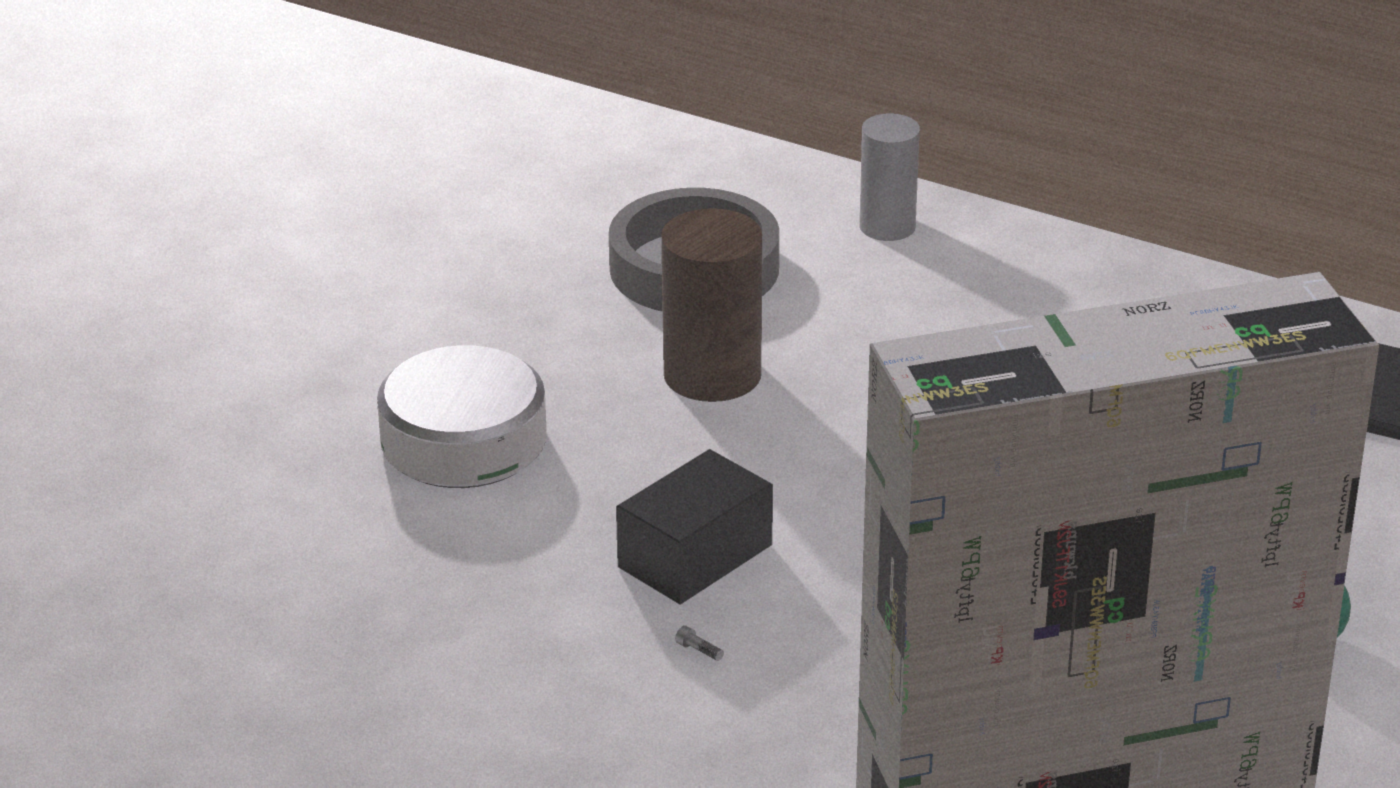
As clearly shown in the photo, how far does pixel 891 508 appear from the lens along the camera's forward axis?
1156 millimetres

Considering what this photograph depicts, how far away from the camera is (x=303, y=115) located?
1859mm

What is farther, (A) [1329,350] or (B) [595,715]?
(B) [595,715]

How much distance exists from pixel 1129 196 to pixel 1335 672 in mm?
1923

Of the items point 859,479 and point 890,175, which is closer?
point 859,479

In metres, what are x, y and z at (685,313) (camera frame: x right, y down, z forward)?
(-0.007, -0.041, 1.581)

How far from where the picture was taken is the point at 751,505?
58.22 inches

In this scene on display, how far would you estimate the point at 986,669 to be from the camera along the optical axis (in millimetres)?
1186

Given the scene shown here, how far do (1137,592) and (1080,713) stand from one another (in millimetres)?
60

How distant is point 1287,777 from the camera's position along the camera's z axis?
126.6 cm

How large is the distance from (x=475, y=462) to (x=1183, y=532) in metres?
0.47

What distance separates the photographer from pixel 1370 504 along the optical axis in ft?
5.03

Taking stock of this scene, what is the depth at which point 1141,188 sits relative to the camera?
332.4 cm

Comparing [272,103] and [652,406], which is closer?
[652,406]

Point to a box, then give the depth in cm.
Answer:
[694, 526], 145.6 cm

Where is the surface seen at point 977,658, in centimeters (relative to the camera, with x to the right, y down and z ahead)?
(10.7, 10.2, 118.2)

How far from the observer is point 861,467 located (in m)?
1.56

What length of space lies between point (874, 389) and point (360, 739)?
360 mm
